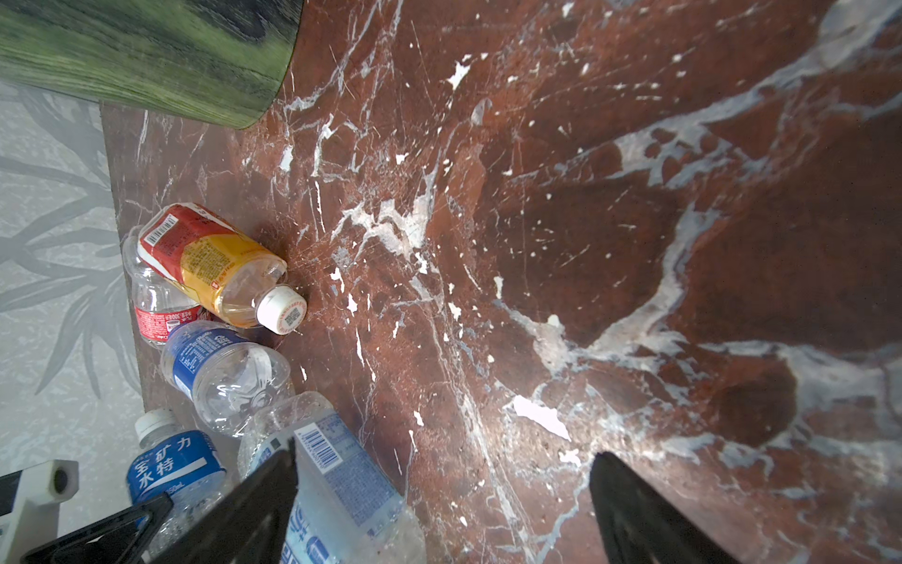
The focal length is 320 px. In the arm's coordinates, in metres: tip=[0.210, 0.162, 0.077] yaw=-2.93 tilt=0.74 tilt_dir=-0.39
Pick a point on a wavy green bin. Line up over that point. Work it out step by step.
Wavy green bin: at (195, 59)
Spot straight below the gripper: (524, 388)
Gap right in the image ~ -0.197 m
Gap up in the image ~ 0.176 m
Image right, in the arm's axes = (cos(yaw), sin(yaw)) = (cos(-2.93), sin(-2.93)) = (-0.978, -0.210)
Image up, in the arm's axes = (-sin(yaw), cos(yaw)) = (0.210, -0.978)
Move = gap right * image right + gap up * image up = -0.197 * (-0.978, -0.210) + 0.176 * (0.210, -0.978) = (0.230, -0.131) m
Goal = tip + move = (0.210, 0.162) + (0.230, -0.131) = (0.440, 0.031) m
Distance to move = sqrt(0.230**2 + (-0.131)**2) = 0.265 m
Lined up to begin with (within 0.02 m)? 0.265 >= 0.02, so no
